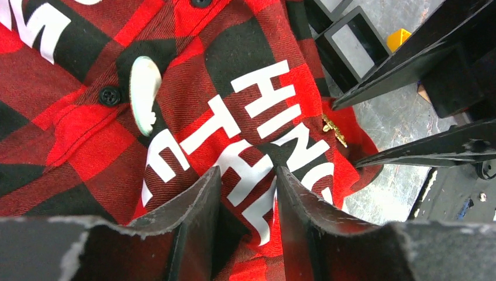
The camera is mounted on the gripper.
* **jaw tip to the garment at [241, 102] distance:** 4.3 cm
* **the gold brooch side relative to gripper (left/right):** Right
